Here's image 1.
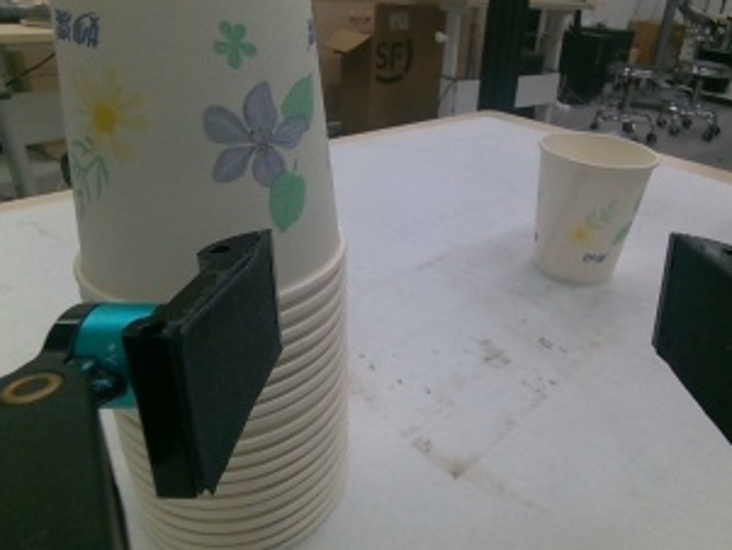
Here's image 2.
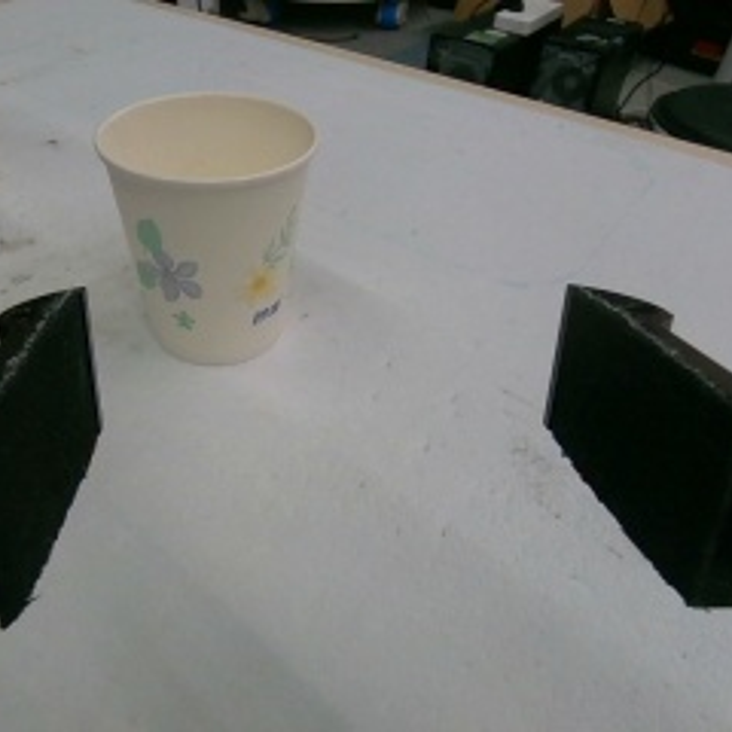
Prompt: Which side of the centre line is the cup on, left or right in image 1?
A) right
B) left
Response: A)

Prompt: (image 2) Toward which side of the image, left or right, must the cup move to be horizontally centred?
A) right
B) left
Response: A)

